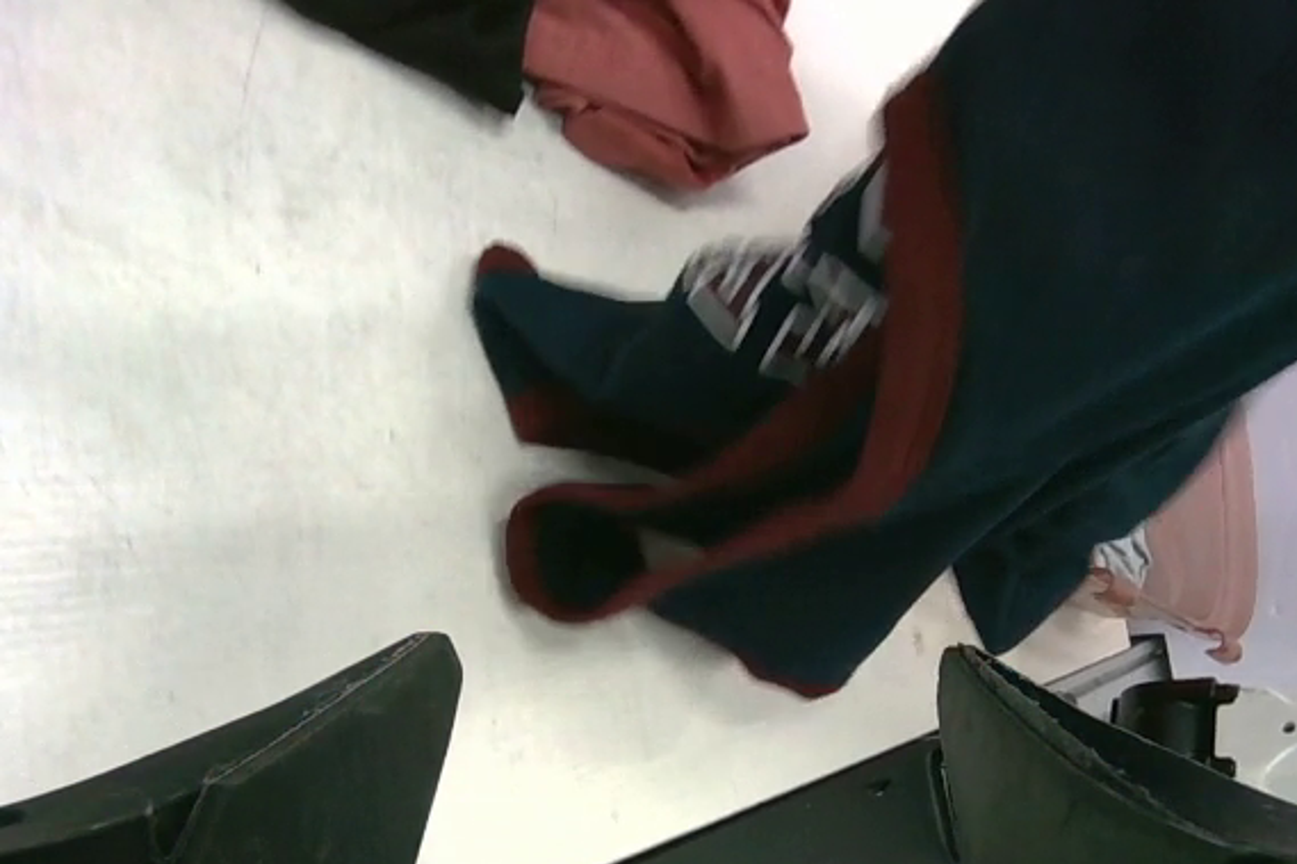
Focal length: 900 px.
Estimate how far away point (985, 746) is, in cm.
12.0
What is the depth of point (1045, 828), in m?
0.098
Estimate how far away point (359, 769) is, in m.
0.111
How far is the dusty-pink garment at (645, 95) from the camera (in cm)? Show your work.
Actual size ≈ 13.0 cm
Endpoints: (536, 95), (798, 95)
Size in pixels = 798 − 536 = 262 px
Depth = focal length × actual size / size in pixels = 900 × 13.0 / 262 = 44.7 cm
